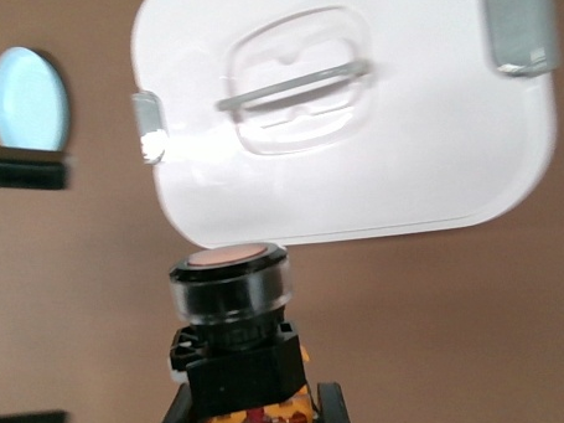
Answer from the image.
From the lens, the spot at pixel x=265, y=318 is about 13 centimeters away.
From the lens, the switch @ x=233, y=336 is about 13 centimeters away.
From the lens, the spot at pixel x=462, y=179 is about 31 centimeters away.
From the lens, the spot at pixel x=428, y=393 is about 50 centimeters away.
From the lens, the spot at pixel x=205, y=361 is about 13 centimeters away.
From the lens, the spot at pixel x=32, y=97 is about 77 centimeters away.
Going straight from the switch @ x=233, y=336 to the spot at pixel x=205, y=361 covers 1 centimeter.
